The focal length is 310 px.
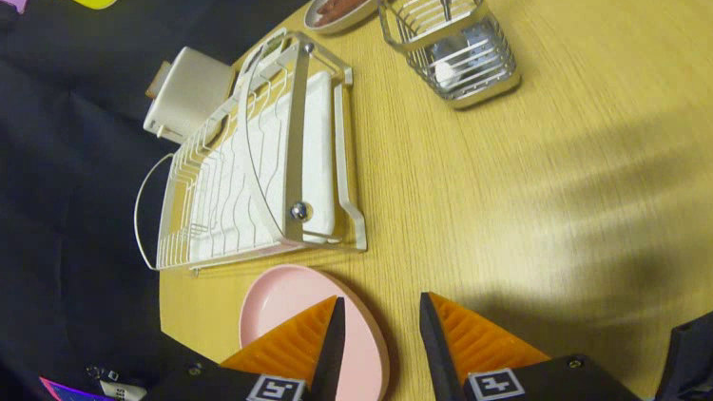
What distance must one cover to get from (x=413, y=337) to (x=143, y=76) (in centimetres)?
103.8

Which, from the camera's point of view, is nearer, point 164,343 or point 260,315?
point 260,315

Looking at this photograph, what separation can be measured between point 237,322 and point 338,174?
0.286 m

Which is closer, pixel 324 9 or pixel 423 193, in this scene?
pixel 423 193

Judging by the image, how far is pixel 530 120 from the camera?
0.202m

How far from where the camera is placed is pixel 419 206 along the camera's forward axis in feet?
0.822

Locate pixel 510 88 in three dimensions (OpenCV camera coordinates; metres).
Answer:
(0.125, -0.104, 0.218)

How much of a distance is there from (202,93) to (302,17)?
0.283 meters

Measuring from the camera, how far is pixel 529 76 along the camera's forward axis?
0.208 metres

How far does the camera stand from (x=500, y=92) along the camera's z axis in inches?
8.52

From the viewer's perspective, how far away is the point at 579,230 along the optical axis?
0.533ft

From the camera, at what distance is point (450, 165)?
24.2 centimetres

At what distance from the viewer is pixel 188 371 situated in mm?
72

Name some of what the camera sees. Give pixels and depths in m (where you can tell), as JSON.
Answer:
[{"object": "wooden table", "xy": [600, 145], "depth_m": 0.162}, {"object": "wire basket", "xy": [452, 47]}, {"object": "pink plate", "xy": [274, 301], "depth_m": 0.330}, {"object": "white dish rack", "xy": [259, 165]}]

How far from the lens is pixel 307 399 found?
0.229 feet

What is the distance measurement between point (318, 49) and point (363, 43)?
0.277 ft

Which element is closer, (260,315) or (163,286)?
(260,315)

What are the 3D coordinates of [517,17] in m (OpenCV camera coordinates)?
(0.154, -0.202, 0.222)
